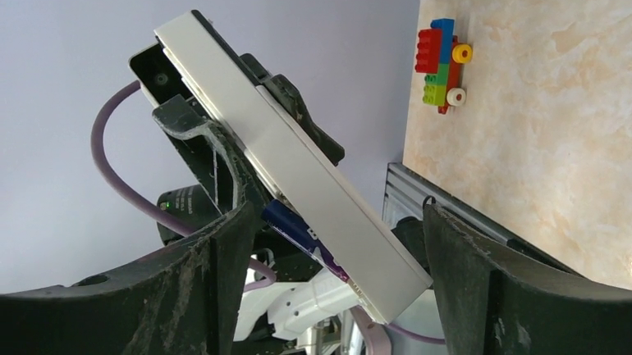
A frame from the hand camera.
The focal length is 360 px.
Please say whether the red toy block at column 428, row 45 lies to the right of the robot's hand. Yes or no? Yes.
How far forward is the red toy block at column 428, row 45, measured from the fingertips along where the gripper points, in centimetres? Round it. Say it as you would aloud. Thirty-nine centimetres.
